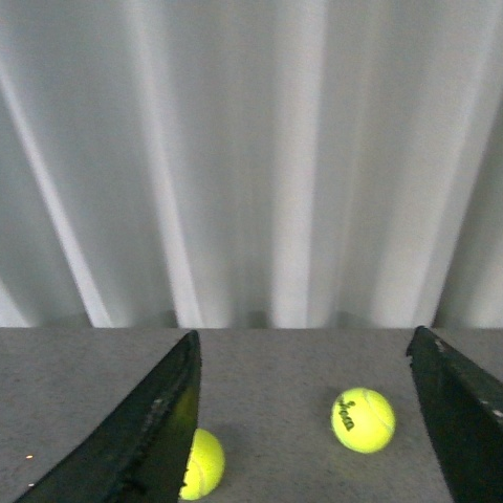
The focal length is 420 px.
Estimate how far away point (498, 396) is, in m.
0.075
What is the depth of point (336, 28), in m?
0.396
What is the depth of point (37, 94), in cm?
42.5
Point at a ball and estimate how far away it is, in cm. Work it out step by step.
Pixel: (362, 414)
Edge pixels: (363, 388), (363, 452)
Span in pixels = 452 - 388 = 64 px
Actual span ≈ 7.1 cm
Distance from the camera = focal length · actual span / span in pixels = 420 · 7.1 / 64 = 46.6 cm
